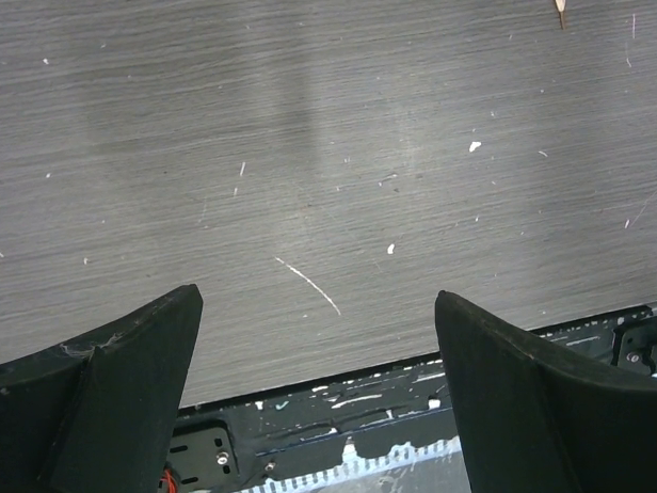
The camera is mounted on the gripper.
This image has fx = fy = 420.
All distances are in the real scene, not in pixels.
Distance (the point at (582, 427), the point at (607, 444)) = 0.5 cm
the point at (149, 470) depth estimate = 10.6 cm
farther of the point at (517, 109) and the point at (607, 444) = The point at (517, 109)
